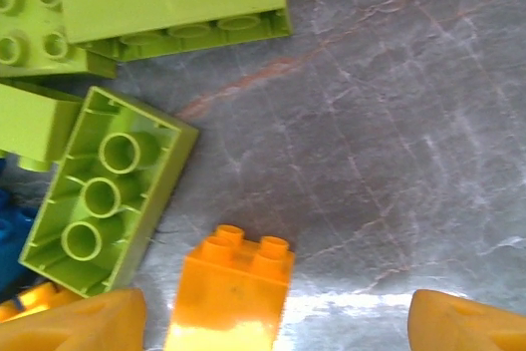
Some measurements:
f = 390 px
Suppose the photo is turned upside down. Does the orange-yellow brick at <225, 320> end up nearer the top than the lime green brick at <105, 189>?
yes
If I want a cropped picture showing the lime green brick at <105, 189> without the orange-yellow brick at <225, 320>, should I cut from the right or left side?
right
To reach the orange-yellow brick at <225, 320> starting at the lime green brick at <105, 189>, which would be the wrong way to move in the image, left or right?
left
